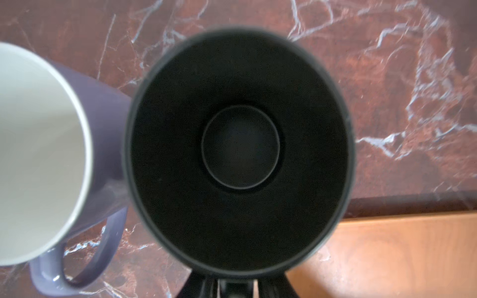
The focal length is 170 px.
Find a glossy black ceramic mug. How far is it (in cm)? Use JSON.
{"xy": [239, 143], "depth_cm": 13.8}
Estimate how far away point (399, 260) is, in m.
0.15
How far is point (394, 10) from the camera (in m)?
0.15
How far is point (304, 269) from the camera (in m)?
0.15
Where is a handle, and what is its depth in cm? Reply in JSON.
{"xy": [52, 283], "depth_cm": 8.8}
